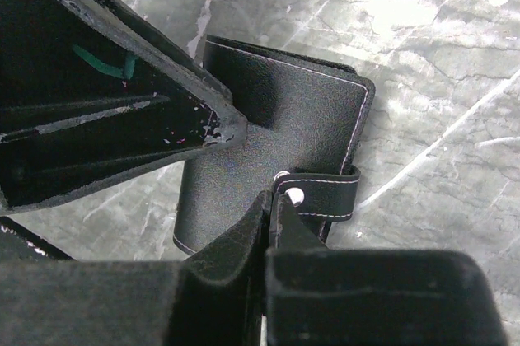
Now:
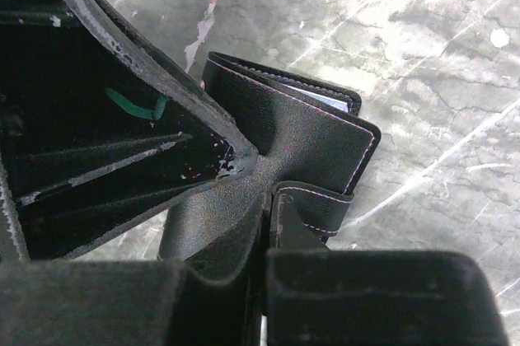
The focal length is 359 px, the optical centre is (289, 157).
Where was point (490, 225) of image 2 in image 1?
[512, 209]
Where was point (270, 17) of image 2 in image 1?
[259, 6]
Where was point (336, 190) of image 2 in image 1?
[327, 169]
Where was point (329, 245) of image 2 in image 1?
[331, 238]
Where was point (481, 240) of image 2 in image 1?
[503, 227]
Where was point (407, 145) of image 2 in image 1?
[405, 122]
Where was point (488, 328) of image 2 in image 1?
on the gripper
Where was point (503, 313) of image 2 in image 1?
out of view
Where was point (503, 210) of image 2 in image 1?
out of view
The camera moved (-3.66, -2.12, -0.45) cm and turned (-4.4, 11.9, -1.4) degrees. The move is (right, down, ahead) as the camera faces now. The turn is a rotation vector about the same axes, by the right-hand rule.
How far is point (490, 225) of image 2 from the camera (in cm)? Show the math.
In image 1: (512, 209)
Lens distortion: small
With the camera's turn undone = (512, 209) rotated by (4.4, -11.9, 1.4) degrees = (417, 181)
Shift in x = 417 − 490 = -73 px
Pixels from centre = 417 − 289 = 128 px
Depth = (focal length × move right − pixels from centre × move ahead) / shift = (359 × (-3.66) − 128 × (-0.45)) / (-73) = (-1313.94 − (-57.6)) / (-73) = -1256.34 / (-73) = 17.2 cm
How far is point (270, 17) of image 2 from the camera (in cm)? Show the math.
In image 1: (259, 6)
Lens distortion: small
With the camera's turn undone = (259, 6) rotated by (4.4, -11.9, 1.4) degrees = (183, -36)
Shift in x = 183 − 270 = -87 px
Pixels from centre = 183 − 289 = -106 px
Depth = (focal length × move right − pixels from centre × move ahead) / shift = (359 × (-3.66) − (-106) × (-0.45)) / (-87) = (-1313.94 − 47.7) / (-87) = -1361.64 / (-87) = 15.7 cm
